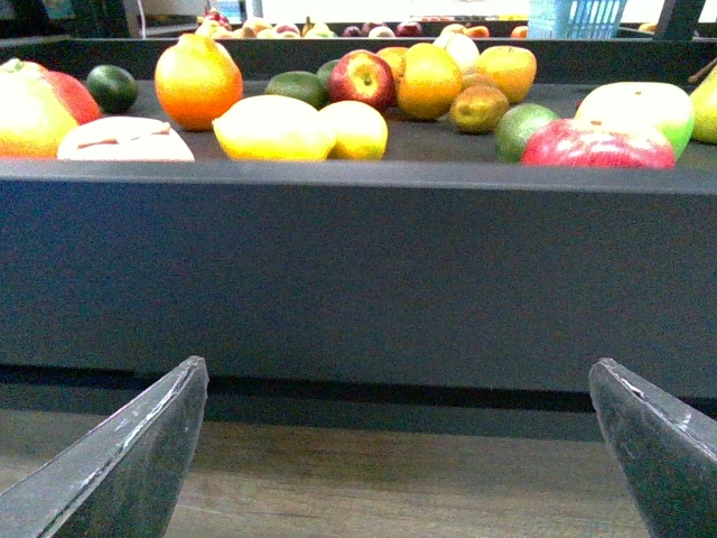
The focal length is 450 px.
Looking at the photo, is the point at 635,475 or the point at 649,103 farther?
the point at 649,103

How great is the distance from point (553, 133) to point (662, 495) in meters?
0.248

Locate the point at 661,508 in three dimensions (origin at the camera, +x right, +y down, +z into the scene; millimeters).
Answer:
(55, 42, 80)

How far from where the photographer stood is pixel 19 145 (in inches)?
12.73

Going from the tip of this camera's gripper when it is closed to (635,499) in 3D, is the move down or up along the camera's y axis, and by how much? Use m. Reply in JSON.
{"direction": "down", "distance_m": 0.021}

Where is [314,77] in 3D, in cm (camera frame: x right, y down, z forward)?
(-5.2, -22.8, 51.5)

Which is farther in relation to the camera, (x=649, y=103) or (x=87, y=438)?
(x=649, y=103)

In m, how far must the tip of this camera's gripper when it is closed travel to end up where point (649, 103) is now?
0.369

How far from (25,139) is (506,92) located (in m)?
0.521

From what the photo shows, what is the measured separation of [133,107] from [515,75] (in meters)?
0.488

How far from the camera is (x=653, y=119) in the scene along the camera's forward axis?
344 mm

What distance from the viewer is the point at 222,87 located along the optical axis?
46.1 centimetres

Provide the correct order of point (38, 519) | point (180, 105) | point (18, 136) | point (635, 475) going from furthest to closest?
point (180, 105) → point (18, 136) → point (635, 475) → point (38, 519)

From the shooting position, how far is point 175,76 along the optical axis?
445mm

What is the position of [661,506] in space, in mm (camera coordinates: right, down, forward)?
(55, 42, 80)

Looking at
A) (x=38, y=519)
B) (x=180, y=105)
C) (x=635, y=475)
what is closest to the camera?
(x=38, y=519)

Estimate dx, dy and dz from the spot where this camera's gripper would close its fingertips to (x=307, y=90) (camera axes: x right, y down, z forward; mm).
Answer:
(-65, -229, 399)

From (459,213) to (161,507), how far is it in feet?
0.473

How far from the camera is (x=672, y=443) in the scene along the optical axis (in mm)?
76

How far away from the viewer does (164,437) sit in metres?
0.080

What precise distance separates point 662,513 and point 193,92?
48.7 centimetres

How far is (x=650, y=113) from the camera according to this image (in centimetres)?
34.6

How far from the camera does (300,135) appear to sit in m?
0.334

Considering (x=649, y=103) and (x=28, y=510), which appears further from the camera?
(x=649, y=103)

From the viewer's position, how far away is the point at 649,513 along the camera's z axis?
0.272 ft

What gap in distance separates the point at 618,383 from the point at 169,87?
483 mm

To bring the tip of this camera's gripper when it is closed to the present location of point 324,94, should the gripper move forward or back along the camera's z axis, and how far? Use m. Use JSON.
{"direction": "forward", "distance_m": 0.420}
